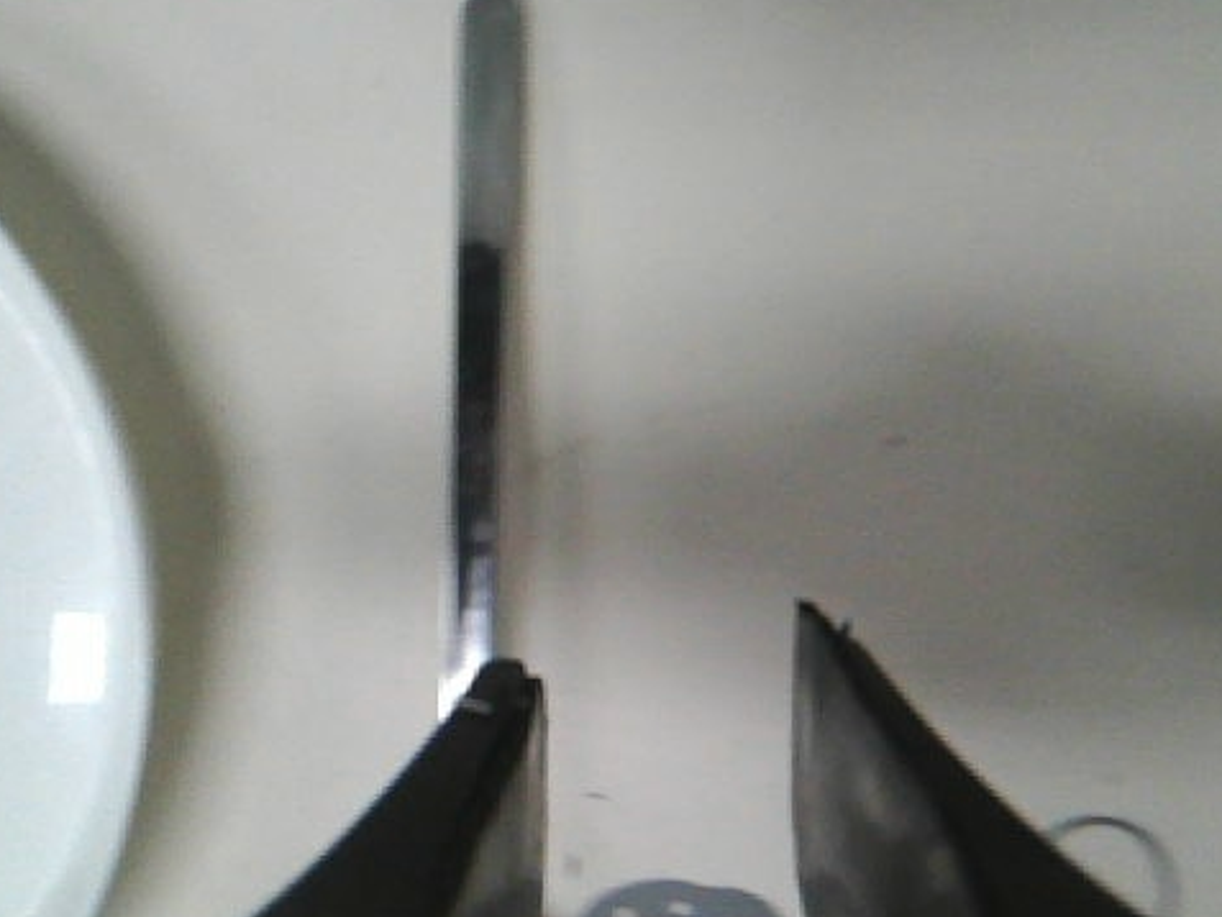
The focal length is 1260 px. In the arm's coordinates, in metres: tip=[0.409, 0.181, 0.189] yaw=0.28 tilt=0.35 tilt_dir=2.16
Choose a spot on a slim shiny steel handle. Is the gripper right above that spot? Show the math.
Slim shiny steel handle: at (493, 16)
Spot straight below the gripper: (734, 605)
Error right in the picture ≈ -0.032 m
Error up in the picture ≈ 0.086 m
Picture right, in the arm's axes = (cos(yaw), sin(yaw)) = (cos(0.28), sin(0.28)) = (0.961, 0.276)
Picture up, in the arm's axes = (-sin(yaw), cos(yaw)) = (-0.276, 0.961)
Move = error right × picture right + error up × picture up = -0.032 × (0.961, 0.276) + 0.086 × (-0.276, 0.961) = (-0.054, 0.074) m
New position = tip + move = (0.409, 0.181) + (-0.054, 0.074) = (0.355, 0.255) m
Length of the move = √((-0.054)² + 0.074²) = 0.092 m
Lined up (within 0.02 m)? 0.092 ≥ 0.02, so no
